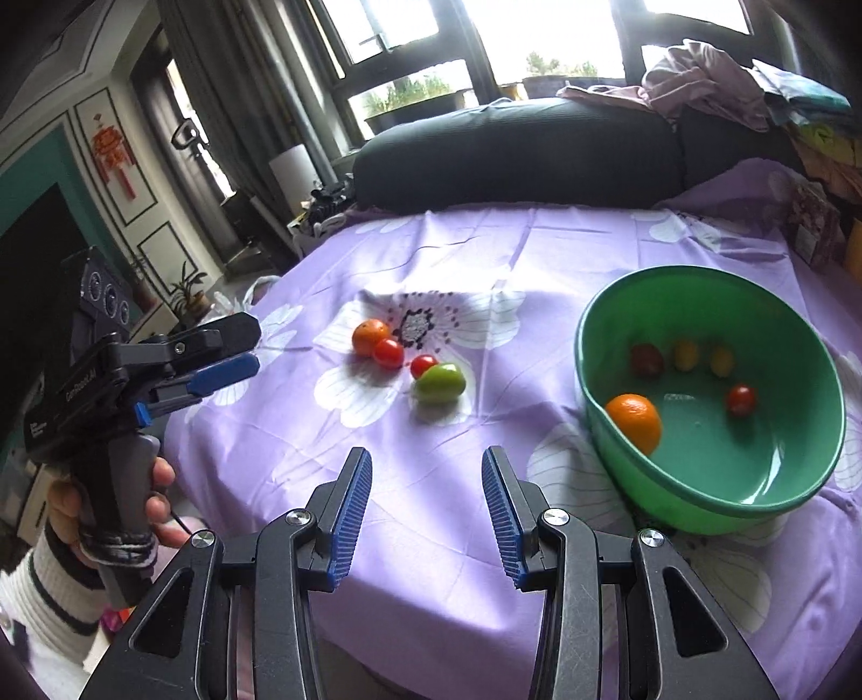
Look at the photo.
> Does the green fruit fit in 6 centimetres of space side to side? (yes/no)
yes
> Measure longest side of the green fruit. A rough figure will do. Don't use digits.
four centimetres
